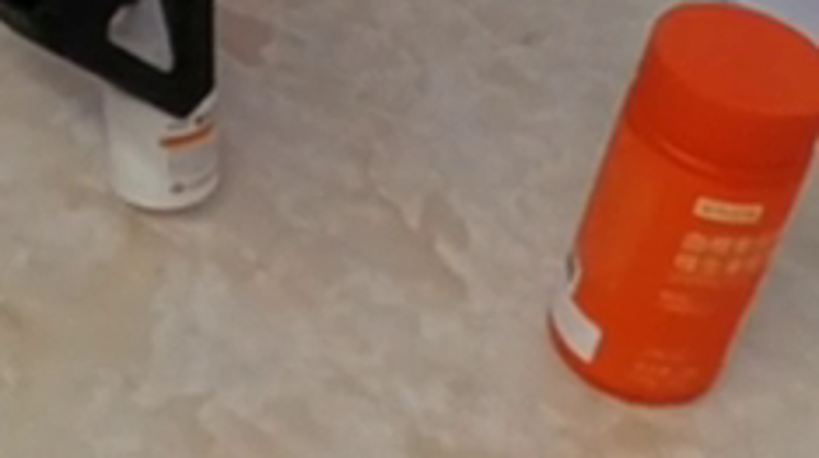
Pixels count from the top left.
Please tell me the depth of the small white bottle at (166,162) as seen from the camera. Use metres. -> 0.519 m
Measure the red-orange bottle at (733,96) for me, longest side. Use metres. -> 0.115 m
Width of the red-orange bottle at (733,96) please. Use metres. -> 0.051 m
What is the depth value of the red-orange bottle at (733,96) in metres? -> 0.442 m
